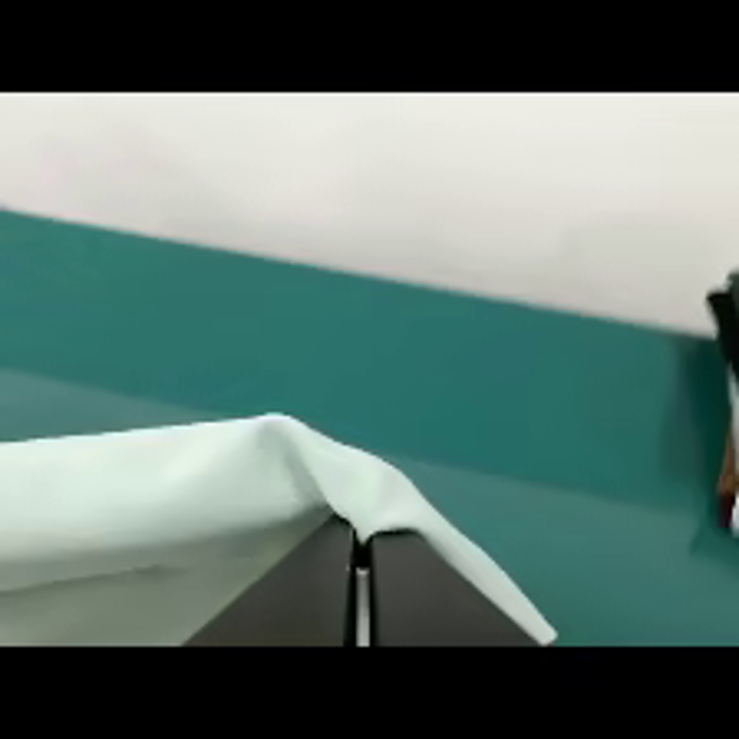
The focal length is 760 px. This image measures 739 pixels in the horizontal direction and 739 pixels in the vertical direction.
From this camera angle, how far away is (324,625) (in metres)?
0.110

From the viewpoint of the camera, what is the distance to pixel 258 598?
0.118m

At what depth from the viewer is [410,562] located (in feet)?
0.430

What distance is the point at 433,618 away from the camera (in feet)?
0.361

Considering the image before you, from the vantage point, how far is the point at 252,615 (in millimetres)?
112

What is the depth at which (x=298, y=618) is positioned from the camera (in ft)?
0.364

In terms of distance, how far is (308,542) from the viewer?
0.465 ft

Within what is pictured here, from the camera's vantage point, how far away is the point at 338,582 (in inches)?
4.93

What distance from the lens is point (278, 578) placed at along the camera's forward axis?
0.125 metres
